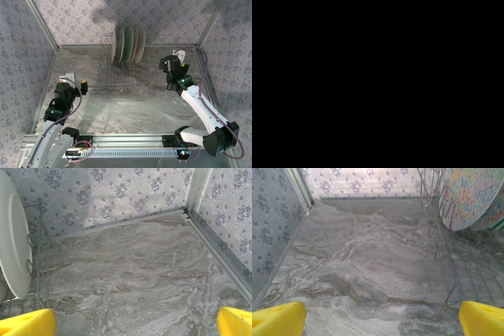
how much to nudge the hand left or right for the pale plate at column 12, row 237
[inches] Digits only. Positive means right.
-7.8
find the forward offset of the pale plate at column 12, row 237 from the fingertips along the approach axis
[inches] Digits only.
7.2
